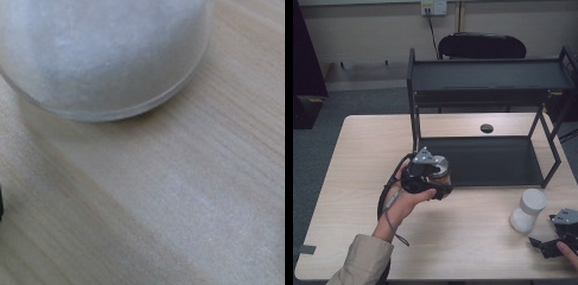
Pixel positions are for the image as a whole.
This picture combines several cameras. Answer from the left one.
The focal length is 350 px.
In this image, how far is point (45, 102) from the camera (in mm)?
114

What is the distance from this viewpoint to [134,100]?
4.46 inches

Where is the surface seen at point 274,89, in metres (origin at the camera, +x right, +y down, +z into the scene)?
(0.051, -0.021, 0.136)

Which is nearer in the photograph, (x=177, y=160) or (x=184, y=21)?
(x=184, y=21)

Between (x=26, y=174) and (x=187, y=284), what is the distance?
6.3 cm

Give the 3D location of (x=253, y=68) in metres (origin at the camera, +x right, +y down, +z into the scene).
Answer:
(0.045, -0.030, 0.140)

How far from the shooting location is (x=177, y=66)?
0.113 metres

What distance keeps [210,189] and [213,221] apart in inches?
0.42

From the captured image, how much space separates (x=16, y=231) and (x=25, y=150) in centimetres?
2.8

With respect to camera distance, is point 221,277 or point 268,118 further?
point 268,118

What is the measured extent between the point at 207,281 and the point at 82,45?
7.7 centimetres

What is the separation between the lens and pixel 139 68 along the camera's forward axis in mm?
102

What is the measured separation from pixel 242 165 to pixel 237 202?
0.013 m

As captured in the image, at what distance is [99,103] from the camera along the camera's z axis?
4.38 inches

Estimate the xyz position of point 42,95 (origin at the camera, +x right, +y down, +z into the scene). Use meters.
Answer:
(-0.032, -0.015, 0.111)

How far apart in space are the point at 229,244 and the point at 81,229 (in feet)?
0.153

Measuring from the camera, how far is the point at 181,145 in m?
0.125

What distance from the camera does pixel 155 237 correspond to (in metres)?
0.111

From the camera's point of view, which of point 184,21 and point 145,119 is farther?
point 145,119

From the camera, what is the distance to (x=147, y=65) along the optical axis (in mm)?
103

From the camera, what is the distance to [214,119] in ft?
0.426
